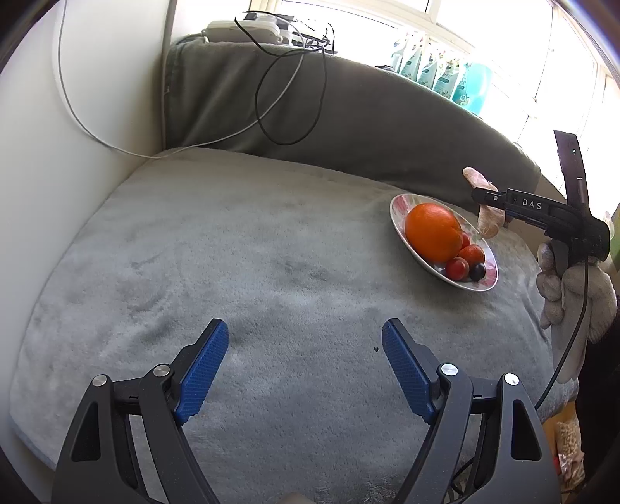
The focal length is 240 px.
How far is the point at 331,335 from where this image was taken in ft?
0.579

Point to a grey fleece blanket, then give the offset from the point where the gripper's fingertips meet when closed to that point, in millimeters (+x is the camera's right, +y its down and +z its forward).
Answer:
[232, 271], offset (-63, -23, 71)

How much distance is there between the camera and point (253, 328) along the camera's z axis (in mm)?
168

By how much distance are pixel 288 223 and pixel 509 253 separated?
43.9 centimetres

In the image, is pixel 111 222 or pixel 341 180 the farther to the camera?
pixel 341 180

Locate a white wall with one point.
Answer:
(50, 154)

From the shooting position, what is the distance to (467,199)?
0.417m

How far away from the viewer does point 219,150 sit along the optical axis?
343 millimetres

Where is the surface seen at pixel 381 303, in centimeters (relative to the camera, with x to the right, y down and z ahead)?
(7.0, 4.2, 20.9)

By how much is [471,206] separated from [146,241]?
57.9 cm

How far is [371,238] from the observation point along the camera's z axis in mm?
273

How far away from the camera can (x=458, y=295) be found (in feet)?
0.773

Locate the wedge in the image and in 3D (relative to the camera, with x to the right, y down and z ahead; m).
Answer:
(489, 223), at (0.203, -0.039, 0.204)

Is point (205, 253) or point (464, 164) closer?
point (205, 253)

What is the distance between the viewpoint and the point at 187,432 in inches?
4.11

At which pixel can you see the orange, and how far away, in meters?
(432, 232), 0.227 meters

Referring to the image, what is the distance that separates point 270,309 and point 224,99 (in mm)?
331

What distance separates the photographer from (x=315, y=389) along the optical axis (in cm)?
14.4

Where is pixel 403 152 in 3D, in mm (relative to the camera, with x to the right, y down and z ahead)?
(173, -186, 367)

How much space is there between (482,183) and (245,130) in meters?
0.362

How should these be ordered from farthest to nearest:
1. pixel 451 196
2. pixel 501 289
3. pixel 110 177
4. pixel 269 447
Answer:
pixel 451 196 → pixel 501 289 → pixel 110 177 → pixel 269 447
